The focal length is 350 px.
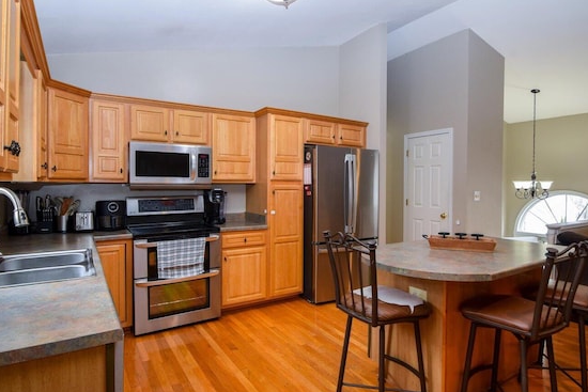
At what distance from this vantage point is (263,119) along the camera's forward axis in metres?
3.76

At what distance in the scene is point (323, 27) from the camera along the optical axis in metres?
3.84

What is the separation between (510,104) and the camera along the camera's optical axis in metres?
6.59

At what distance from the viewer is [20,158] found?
2052mm

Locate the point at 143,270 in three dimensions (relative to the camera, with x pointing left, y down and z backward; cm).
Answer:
(127, 63, -303)

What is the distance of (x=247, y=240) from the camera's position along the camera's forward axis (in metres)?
3.60

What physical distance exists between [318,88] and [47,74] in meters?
3.09

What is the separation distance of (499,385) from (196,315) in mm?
2423

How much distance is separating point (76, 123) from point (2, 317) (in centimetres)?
227

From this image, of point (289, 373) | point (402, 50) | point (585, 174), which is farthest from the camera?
point (585, 174)

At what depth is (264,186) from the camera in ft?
12.3

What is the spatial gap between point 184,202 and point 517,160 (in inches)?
277

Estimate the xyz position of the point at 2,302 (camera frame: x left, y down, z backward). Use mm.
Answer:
(1009, 370, -1253)

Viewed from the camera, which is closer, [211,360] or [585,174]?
[211,360]

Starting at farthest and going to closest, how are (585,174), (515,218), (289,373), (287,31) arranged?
(515,218) → (585,174) → (287,31) → (289,373)

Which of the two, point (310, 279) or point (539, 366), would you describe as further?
point (310, 279)

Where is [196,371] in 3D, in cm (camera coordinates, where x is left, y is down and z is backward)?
(67, 121, -247)

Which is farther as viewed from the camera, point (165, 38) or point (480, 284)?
point (165, 38)

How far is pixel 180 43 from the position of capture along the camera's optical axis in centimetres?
354

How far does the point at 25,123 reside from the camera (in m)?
2.11

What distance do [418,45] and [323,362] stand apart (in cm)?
435

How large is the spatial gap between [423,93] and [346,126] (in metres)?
1.48

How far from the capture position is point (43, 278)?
1.80m
